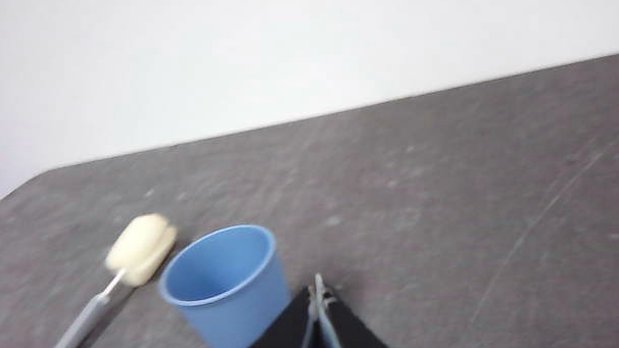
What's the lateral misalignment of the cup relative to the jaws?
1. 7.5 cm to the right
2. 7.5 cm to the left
2
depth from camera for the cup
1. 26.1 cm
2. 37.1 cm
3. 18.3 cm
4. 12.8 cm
2
